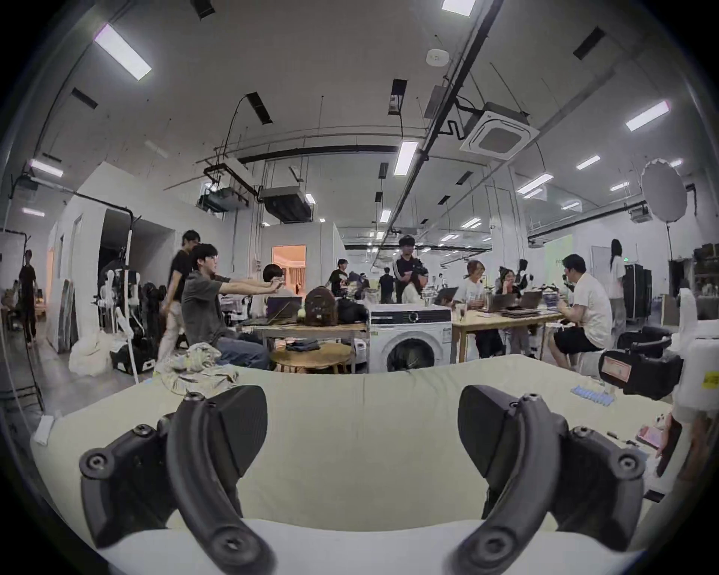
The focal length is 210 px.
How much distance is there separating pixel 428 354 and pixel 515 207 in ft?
22.16

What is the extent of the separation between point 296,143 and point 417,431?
6.36 m

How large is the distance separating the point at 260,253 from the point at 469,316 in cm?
620.2

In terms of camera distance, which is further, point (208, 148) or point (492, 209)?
point (492, 209)

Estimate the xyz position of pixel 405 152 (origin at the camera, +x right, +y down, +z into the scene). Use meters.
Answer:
(0.818, -2.424, 3.247)

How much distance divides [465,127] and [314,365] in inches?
152.66

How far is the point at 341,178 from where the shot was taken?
7.18m

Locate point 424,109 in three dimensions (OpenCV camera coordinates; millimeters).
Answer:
(1528, -4194, 3707)

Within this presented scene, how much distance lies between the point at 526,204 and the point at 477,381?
8.31 meters

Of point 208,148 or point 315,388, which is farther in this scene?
point 208,148

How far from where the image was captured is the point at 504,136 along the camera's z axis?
2179 millimetres

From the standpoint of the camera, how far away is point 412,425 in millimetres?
544

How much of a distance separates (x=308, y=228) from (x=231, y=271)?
2.71 metres

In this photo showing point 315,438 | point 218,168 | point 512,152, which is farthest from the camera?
point 218,168

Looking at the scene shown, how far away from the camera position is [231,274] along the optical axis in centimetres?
557.1

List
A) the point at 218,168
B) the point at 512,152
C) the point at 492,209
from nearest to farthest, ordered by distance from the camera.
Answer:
1. the point at 512,152
2. the point at 218,168
3. the point at 492,209

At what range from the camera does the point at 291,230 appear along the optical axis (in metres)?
6.34

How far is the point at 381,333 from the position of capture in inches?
54.60

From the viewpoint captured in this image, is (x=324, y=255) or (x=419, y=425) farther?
(x=324, y=255)

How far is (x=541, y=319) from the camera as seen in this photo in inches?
52.30

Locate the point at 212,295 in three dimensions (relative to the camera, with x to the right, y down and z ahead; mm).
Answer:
(-1077, 56, 1328)

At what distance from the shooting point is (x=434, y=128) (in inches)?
108.57

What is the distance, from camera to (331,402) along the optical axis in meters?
0.70
